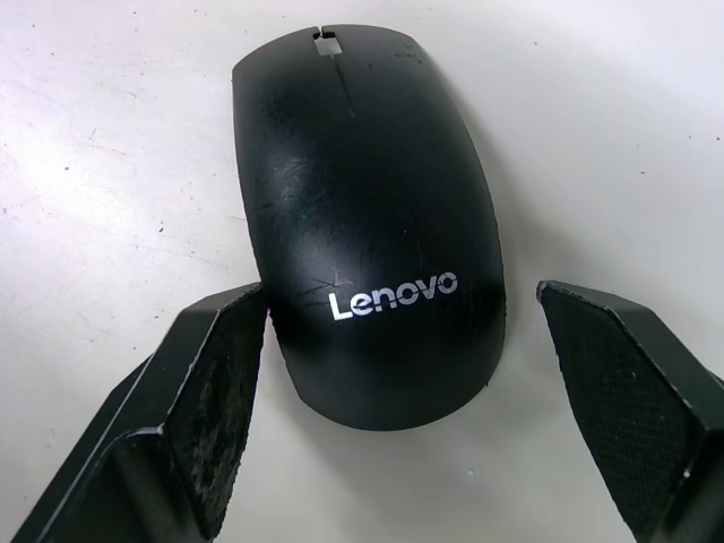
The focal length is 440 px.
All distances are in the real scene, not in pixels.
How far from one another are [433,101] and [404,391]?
7.2 centimetres

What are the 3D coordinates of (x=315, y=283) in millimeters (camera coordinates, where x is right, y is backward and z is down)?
(-10, -93, 3)

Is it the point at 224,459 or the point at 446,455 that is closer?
the point at 224,459

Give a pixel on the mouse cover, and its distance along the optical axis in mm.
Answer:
[368,221], 94 mm

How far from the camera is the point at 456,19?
0.463 ft

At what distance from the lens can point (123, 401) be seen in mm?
60

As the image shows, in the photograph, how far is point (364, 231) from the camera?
0.09 meters

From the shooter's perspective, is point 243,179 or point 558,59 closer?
point 243,179

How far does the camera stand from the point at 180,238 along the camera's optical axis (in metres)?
0.12

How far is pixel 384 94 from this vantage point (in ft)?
0.36

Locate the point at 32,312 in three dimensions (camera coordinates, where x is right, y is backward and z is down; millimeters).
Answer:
(-82, -108, 11)

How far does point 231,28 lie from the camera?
14.0cm

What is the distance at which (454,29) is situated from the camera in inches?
5.50

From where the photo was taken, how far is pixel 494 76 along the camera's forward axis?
0.437ft

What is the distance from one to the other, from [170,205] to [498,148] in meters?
0.09

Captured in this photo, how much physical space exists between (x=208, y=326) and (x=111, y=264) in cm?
5.8

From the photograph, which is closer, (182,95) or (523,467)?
(523,467)
